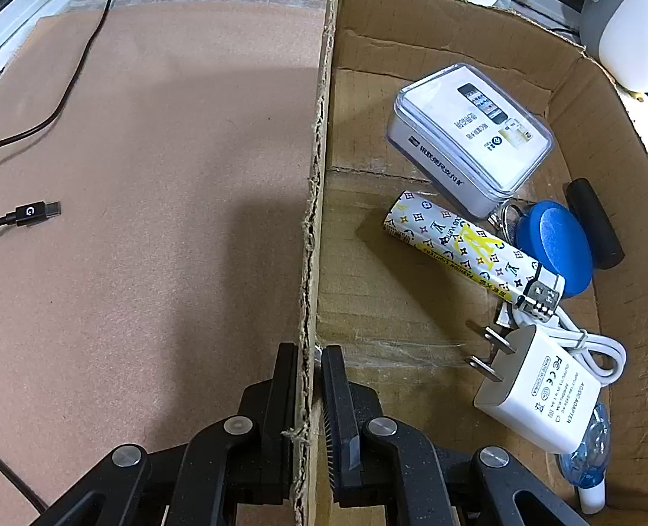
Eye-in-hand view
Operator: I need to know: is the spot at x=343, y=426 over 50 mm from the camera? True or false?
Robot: True.
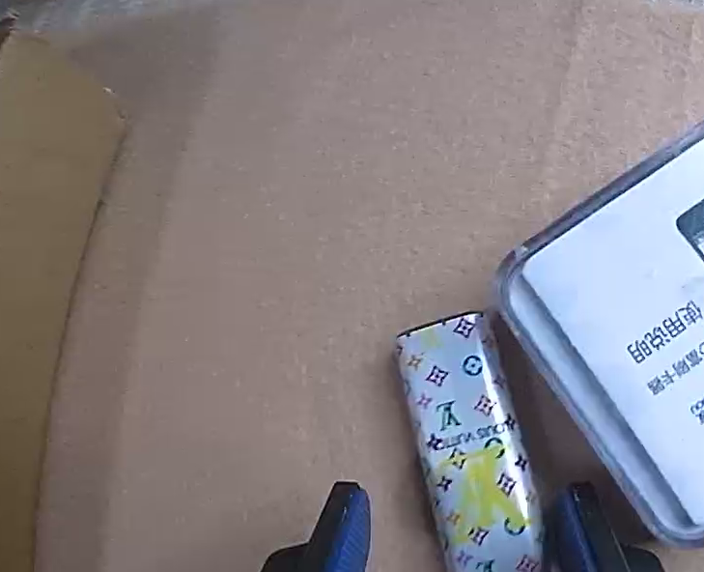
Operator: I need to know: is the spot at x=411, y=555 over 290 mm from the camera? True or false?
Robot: False.
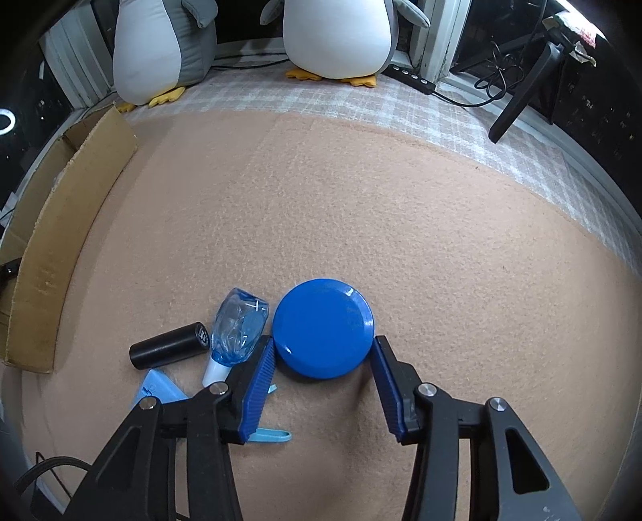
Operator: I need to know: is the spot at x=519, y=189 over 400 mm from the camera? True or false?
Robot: False.
